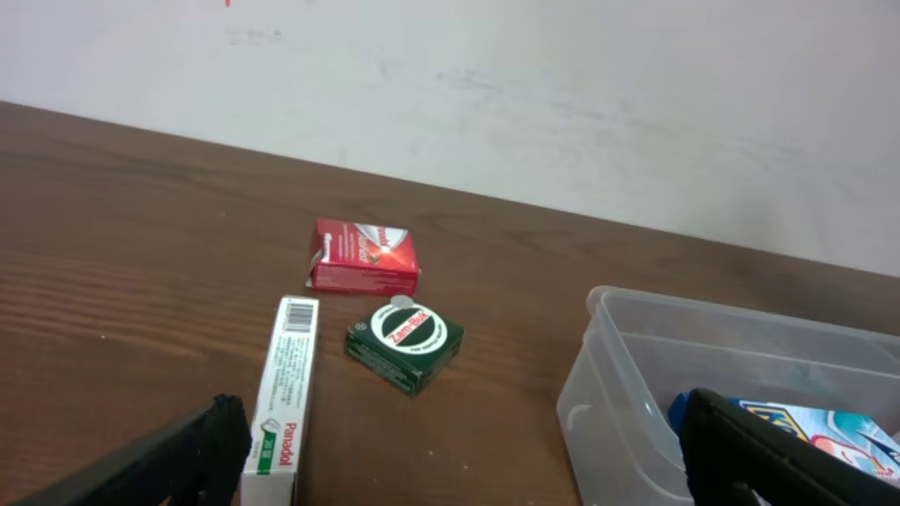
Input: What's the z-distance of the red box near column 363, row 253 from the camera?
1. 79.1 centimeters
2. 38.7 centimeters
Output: 2
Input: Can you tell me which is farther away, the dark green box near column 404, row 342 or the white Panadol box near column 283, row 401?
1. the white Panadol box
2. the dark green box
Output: 2
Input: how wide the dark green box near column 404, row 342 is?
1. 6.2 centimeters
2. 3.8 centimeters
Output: 1
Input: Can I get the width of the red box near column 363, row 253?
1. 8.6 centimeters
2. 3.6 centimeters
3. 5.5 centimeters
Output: 1
